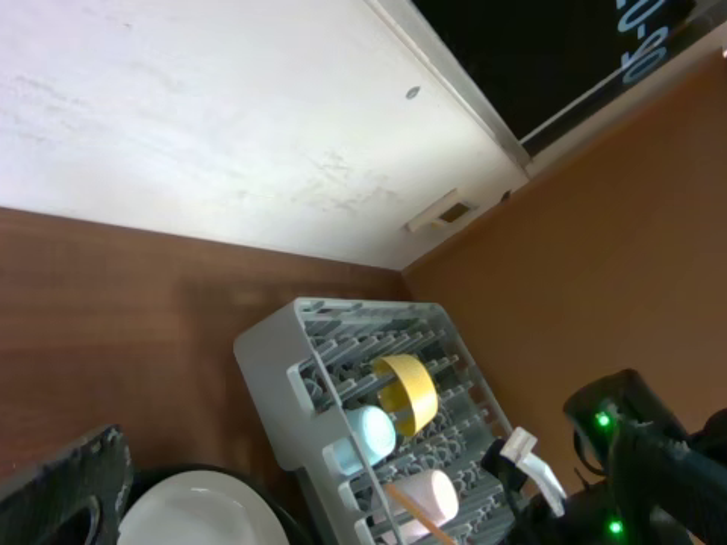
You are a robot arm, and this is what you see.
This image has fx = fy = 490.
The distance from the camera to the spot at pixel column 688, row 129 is ninety-two centimetres.
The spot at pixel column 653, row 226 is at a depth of ninety-three centimetres.
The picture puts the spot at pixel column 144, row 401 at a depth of forty-seven centimetres.
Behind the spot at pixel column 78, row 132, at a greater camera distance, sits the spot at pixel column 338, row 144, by nineteen centimetres.
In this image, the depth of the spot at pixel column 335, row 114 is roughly fifty-seven centimetres.
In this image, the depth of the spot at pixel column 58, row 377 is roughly forty-two centimetres.
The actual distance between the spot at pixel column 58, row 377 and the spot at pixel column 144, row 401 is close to eight centimetres.
